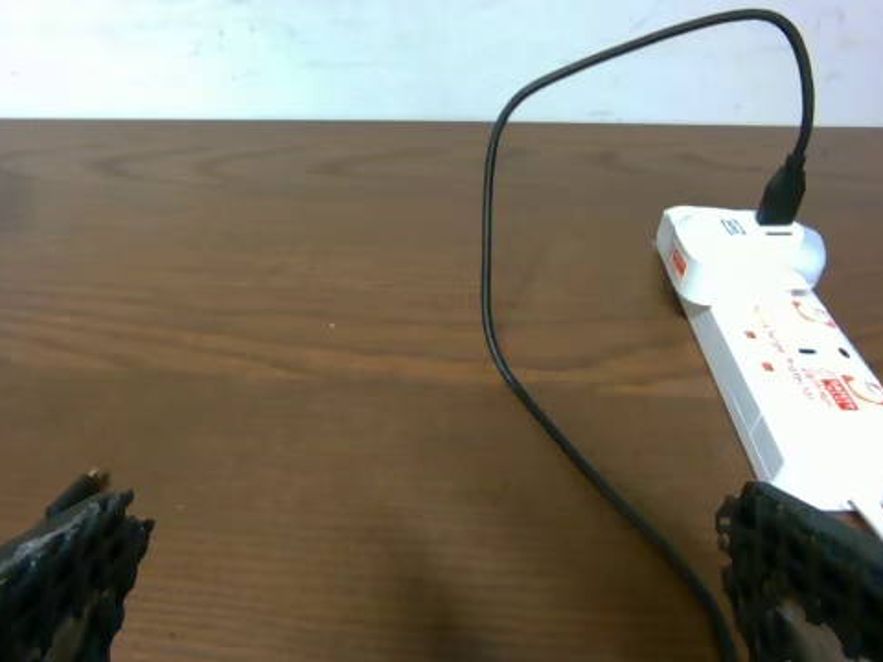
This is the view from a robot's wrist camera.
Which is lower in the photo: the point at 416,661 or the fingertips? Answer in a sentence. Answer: In the photo, the point at 416,661 appears lower than the fingertips.
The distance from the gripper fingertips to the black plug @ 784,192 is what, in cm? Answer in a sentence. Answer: The distance from the fingertips to the black plug @ 784,192 is 28.3 centimeters.
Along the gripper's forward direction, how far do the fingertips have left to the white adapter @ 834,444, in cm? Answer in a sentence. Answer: The remaining forward travel before the fingers are even with the white adapter @ 834,444 is 12.4 centimeters.
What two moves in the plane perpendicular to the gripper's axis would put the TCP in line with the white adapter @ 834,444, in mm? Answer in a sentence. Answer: The gripper should go 165 millimeters to the right and 68 millimeters down.
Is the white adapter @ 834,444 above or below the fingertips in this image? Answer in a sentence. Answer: The white adapter @ 834,444 appears above the fingertips in the image.
